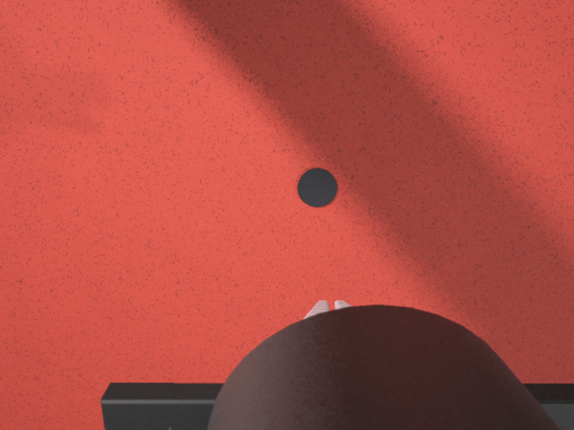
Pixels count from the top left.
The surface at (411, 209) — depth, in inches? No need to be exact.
~10 inches
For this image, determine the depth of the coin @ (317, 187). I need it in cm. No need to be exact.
~24 centimeters
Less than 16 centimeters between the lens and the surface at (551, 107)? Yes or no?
no
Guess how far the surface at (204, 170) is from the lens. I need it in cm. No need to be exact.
~24 centimeters
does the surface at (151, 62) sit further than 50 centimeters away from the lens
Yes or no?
no
